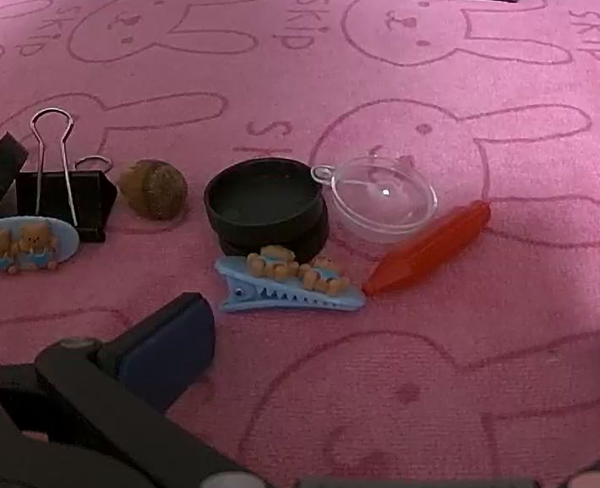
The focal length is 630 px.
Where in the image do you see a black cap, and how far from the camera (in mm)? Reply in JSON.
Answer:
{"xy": [268, 206], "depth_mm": 180}

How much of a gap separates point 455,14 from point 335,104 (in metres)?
0.096

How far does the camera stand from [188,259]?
0.185 metres

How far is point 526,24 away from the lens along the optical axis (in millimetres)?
269

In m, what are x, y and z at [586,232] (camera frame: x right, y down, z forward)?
(0.086, -0.002, 0.176)

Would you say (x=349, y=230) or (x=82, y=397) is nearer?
(x=82, y=397)

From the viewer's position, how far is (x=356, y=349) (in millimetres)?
158

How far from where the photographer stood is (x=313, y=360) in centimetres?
15.7

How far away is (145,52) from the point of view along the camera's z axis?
10.83 inches

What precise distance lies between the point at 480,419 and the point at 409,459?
0.065 feet

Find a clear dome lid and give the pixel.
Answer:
(380,198)

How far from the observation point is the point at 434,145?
212mm

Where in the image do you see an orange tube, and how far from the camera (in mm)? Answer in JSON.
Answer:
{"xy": [431, 249], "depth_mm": 169}

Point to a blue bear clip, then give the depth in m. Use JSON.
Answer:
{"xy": [291, 282], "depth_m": 0.164}

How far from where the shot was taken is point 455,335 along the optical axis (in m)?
0.157

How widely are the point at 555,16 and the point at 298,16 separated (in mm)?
127

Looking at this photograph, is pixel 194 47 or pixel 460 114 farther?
pixel 194 47

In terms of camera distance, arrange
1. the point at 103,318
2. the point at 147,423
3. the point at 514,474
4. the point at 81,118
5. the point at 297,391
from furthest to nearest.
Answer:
the point at 81,118
the point at 103,318
the point at 297,391
the point at 514,474
the point at 147,423

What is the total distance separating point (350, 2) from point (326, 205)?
0.146 m

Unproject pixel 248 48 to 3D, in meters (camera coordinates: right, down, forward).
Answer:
(-0.025, -0.085, 0.268)

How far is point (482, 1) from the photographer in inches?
11.36
